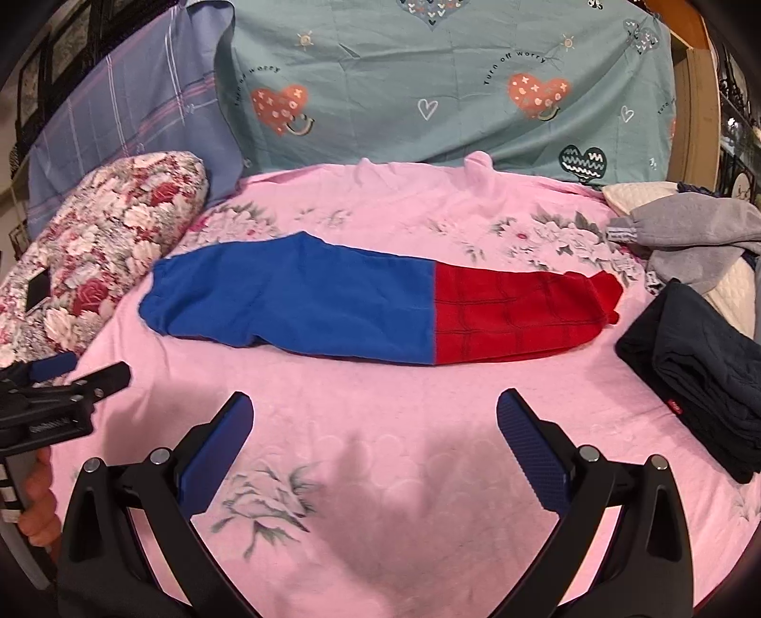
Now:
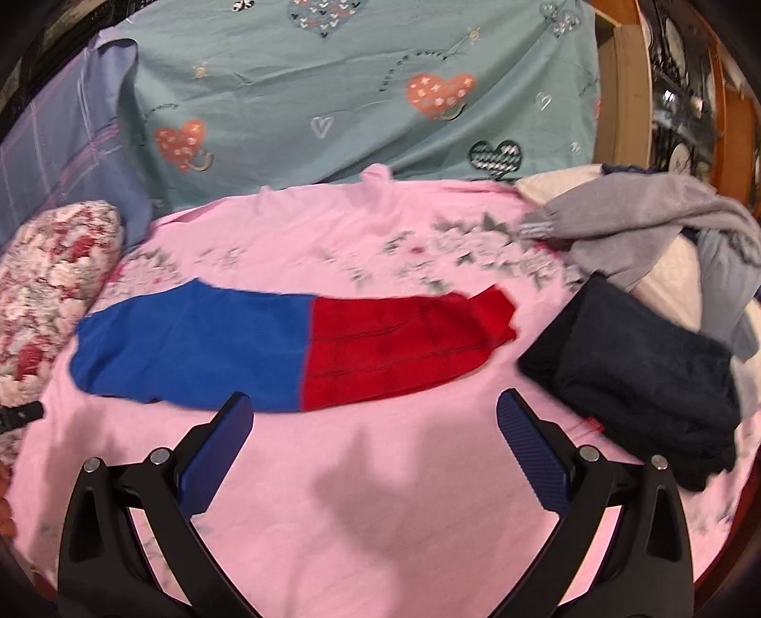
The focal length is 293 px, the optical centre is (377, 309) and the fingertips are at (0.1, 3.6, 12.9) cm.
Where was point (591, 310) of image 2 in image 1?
[674, 307]
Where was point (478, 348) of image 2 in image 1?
[592, 324]
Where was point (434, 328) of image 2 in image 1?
[554, 301]
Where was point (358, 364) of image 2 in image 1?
[484, 327]
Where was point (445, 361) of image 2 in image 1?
[564, 331]
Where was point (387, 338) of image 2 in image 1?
[510, 306]
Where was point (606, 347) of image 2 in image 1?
[690, 336]
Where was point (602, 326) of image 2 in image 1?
[685, 321]
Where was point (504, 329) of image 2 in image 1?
[611, 312]
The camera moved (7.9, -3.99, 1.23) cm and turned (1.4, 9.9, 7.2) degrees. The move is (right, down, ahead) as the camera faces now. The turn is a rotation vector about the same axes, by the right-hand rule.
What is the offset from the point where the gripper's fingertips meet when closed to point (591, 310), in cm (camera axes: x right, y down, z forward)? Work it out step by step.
Same point in image 1: (674, 307)
Lens distortion: too large to triangulate
Depth by eye ≈ 25.0 cm
Right of the camera ≈ 22.7 cm
Down from the camera ≈ 0.1 cm
From the fingertips = (right, down, depth) - fingertips = (22.7, 0.1, 25.0) - (0.1, 3.6, 12.9) = (22.6, -3.5, 12.1) cm
Between the fingers? no
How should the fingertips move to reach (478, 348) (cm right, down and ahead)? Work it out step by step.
Same point in image 1: (592, 324)
Lens distortion: too large to triangulate
Depth by eye ≈ 25.7 cm
Right of the camera ≈ 9.4 cm
Down from the camera ≈ 3.6 cm
From the fingertips = (right, down, depth) - fingertips = (9.4, 3.6, 25.7) - (0.1, 3.6, 12.9) = (9.3, 0.0, 12.8) cm
Between the fingers? no
